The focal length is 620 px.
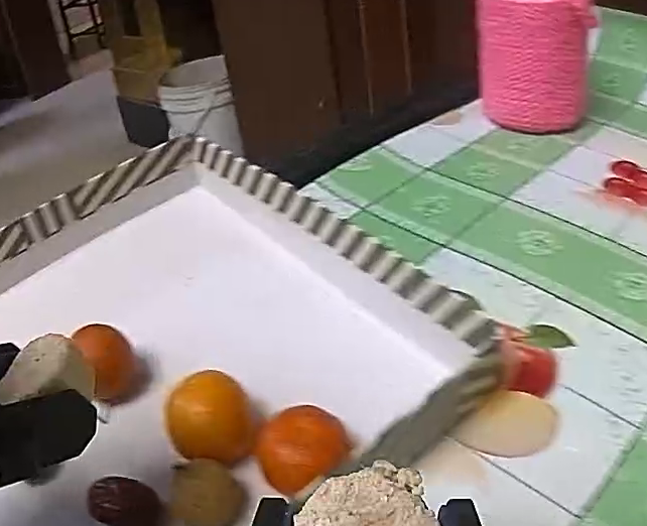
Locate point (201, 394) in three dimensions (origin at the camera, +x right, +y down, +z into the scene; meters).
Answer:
(-0.043, 0.045, 0.209)

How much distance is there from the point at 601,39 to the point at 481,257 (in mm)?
325

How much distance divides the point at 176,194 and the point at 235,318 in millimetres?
115

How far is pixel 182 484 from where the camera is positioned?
19.5 centimetres

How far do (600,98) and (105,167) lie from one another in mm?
2138

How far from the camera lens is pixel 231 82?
1.724m

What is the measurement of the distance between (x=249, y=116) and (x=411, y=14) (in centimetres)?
58.3

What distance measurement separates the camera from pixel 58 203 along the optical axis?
310 mm

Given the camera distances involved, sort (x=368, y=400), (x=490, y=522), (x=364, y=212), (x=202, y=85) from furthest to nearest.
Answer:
(x=202, y=85) > (x=364, y=212) > (x=368, y=400) > (x=490, y=522)

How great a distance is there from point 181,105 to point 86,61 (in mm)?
2386

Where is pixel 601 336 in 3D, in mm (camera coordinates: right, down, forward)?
(122, 30, 253)

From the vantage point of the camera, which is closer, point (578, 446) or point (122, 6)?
point (578, 446)

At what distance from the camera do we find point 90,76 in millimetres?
3477

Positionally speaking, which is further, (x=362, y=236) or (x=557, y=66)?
(x=557, y=66)

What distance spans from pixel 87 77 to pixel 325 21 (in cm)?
258.7

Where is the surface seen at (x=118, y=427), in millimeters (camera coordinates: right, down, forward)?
(-84, 65, 236)

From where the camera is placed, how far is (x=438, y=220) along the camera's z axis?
0.339 m

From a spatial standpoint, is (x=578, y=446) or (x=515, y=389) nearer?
(x=578, y=446)

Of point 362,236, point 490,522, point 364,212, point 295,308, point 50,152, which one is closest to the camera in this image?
point 490,522

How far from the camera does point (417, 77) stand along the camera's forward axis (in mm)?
1462

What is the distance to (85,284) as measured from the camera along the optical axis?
309 mm

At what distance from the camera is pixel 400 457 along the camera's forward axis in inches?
7.97

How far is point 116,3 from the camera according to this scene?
2.044 metres
